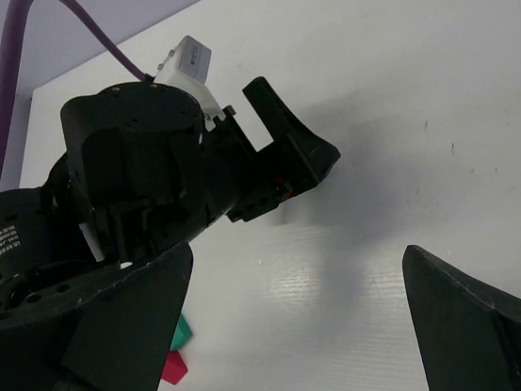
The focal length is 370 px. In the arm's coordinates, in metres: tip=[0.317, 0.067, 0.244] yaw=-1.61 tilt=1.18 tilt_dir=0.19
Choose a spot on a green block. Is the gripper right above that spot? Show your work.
Green block: at (183, 334)
Spot straight below the gripper: (427, 280)
Gap right in the picture ≈ -0.295 m
Gap up in the picture ≈ -0.061 m
Picture right, in the arm's axes = (cos(yaw), sin(yaw)) = (cos(-1.61), sin(-1.61)) = (-0.039, -0.999)
Picture up, in the arm's axes = (-sin(yaw), cos(yaw)) = (0.999, -0.039)
Move = gap right × picture right + gap up × picture up = -0.295 × (-0.039, -0.999) + (-0.061) × (0.999, -0.039) = (-0.049, 0.297) m
New position = tip + move = (0.317, 0.067) + (-0.049, 0.297) = (0.268, 0.364) m
Length of the move = √((-0.049)² + 0.297²) = 0.301 m
Lined up (within 0.02 m)? 0.301 ≥ 0.02, so no
